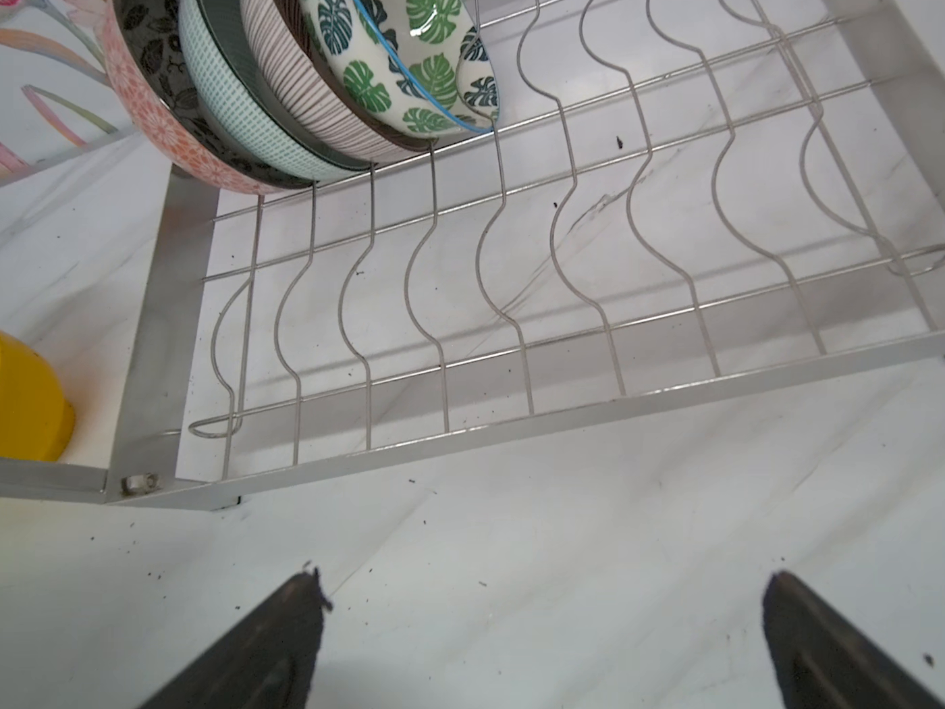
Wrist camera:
State the distance between the gripper fingertips and the pale mint bowl @ (221, 104). 243mm
In this picture, the pink-patterned bowl @ (137, 118) is left of the gripper or right? left
84mm forward along the gripper axis — would that still leave it short of the pink-patterned bowl @ (137, 118)? Reply YES or NO. YES
On the wrist camera, does the arm need to shift up or down to be pointed dead at the pink-patterned bowl @ (137, 118)? up
